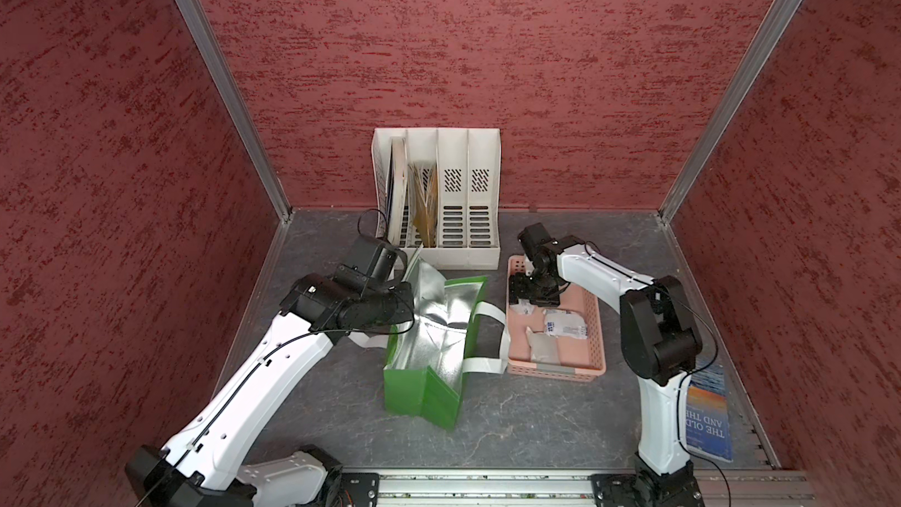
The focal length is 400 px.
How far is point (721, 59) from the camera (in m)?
0.908
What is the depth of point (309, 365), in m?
0.473
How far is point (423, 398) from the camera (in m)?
0.767
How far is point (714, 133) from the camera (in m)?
1.030
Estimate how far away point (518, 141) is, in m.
1.078
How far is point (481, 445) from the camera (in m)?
0.816
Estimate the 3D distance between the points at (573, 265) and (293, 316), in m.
0.456
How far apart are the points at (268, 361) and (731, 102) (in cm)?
112.4
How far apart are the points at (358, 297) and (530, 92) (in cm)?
70.6
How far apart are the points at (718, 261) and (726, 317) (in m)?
0.144
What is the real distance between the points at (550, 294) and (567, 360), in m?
0.180
